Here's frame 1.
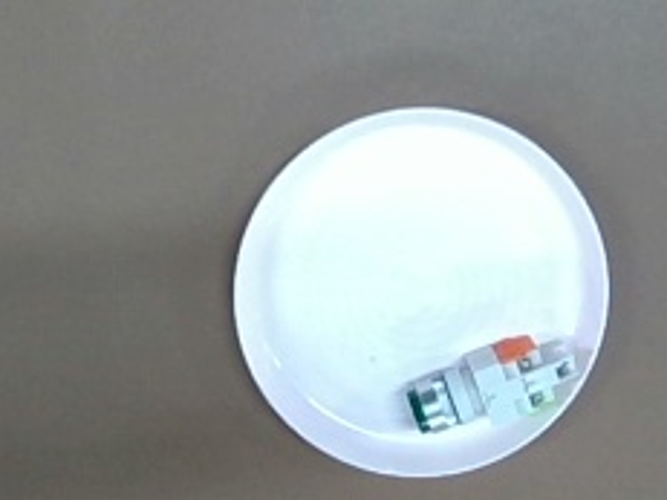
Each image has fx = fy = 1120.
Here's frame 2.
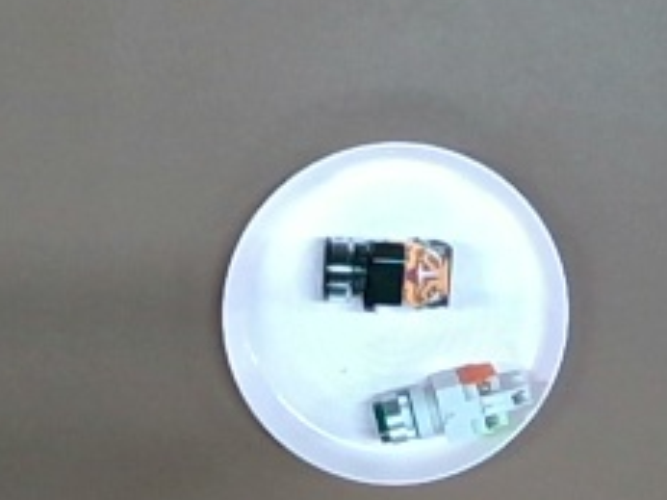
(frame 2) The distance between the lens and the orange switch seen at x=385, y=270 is 59.2 centimeters.
